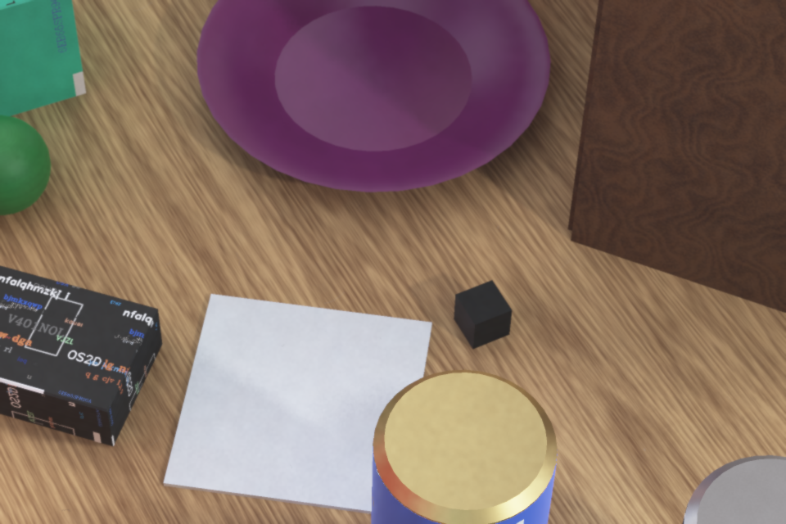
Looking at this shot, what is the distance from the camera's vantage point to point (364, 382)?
0.888m

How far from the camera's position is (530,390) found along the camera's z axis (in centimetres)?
88.9

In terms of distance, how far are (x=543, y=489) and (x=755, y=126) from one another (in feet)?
0.663

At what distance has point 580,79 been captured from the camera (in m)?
1.002

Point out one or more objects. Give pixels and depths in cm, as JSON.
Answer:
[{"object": "tile", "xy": [291, 401], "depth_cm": 88.1}, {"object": "plate", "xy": [373, 85], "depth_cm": 99.2}]

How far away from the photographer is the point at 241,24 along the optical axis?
1.002m

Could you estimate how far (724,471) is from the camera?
72.3 cm

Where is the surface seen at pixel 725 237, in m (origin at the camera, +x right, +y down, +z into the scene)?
(0.145, -0.011, 0.895)

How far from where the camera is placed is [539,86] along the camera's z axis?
974 millimetres

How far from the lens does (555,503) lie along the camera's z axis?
855 millimetres

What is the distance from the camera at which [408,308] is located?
3.003 feet

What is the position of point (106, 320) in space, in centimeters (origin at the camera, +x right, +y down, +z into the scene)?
(-12.2, 2.5, 87.4)

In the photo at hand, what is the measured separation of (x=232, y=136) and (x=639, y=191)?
193mm

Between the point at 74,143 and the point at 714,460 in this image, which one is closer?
the point at 714,460

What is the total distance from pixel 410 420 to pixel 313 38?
327 millimetres

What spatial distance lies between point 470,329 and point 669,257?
0.325ft

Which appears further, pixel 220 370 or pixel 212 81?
pixel 212 81

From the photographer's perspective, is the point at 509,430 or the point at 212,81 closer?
the point at 509,430
